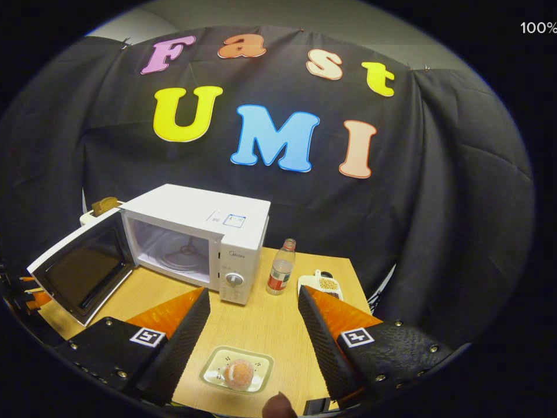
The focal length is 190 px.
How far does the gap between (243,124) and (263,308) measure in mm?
724

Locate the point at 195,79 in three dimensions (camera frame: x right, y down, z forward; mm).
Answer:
(-328, -634, 553)

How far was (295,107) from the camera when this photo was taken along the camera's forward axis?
0.636 metres

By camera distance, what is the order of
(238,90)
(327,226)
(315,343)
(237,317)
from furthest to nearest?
(327,226)
(238,90)
(237,317)
(315,343)

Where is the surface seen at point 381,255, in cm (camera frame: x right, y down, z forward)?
(54.6, 26.5, 84.3)

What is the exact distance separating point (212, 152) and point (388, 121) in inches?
31.74

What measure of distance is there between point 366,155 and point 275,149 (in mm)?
389

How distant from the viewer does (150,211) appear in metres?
0.409

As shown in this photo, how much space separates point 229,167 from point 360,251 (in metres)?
0.744

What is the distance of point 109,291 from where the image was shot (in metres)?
0.310

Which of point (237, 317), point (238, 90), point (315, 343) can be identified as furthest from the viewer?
point (238, 90)

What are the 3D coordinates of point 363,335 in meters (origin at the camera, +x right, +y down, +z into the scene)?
(0.045, 0.069, 0.065)

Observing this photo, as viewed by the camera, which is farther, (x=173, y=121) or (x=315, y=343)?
(x=173, y=121)

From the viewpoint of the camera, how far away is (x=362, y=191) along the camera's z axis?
746 millimetres

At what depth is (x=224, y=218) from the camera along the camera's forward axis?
451 millimetres

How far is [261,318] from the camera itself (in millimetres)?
420

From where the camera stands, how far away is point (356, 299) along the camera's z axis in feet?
1.708

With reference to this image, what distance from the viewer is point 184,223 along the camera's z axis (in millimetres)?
392

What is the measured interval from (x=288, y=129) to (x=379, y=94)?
521 millimetres

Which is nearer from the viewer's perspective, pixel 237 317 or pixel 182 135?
pixel 237 317

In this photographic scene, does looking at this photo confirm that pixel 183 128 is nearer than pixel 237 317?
No

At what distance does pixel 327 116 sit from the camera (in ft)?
2.143

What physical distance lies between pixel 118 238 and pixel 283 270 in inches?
19.19
